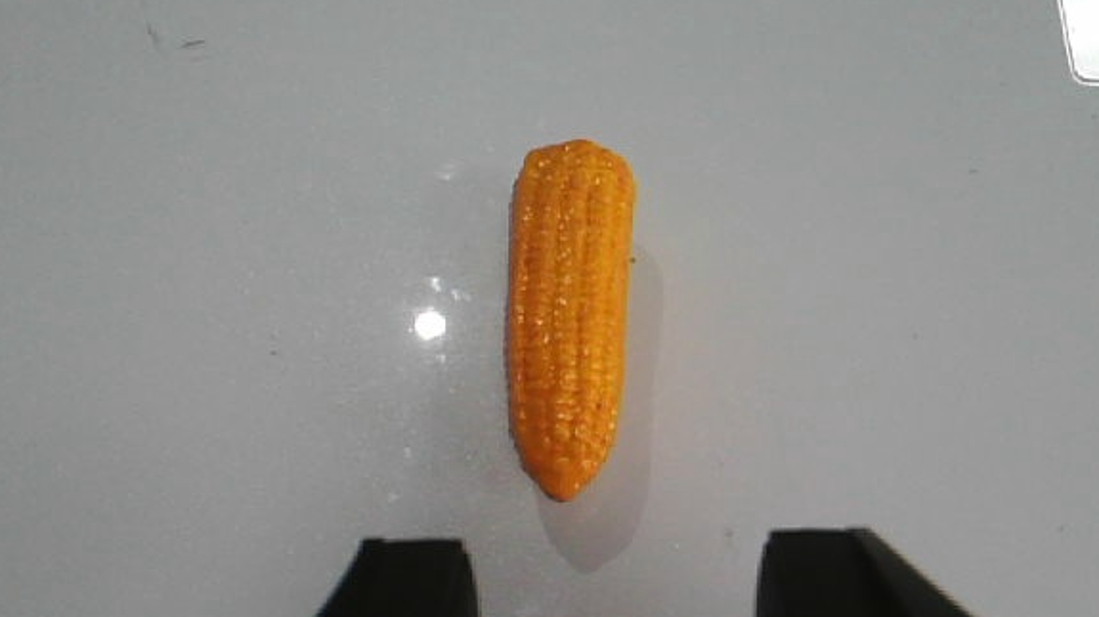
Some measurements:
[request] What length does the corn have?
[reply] 132mm.
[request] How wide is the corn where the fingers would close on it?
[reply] 39mm.
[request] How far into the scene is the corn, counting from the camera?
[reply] 336mm.
